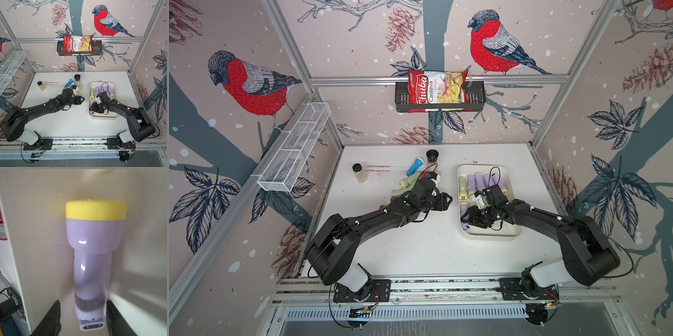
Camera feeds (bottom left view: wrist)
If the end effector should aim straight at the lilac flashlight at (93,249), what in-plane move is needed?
0.7 cm right, 5.9 cm up.
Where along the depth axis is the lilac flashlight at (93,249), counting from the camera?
6.8 cm.
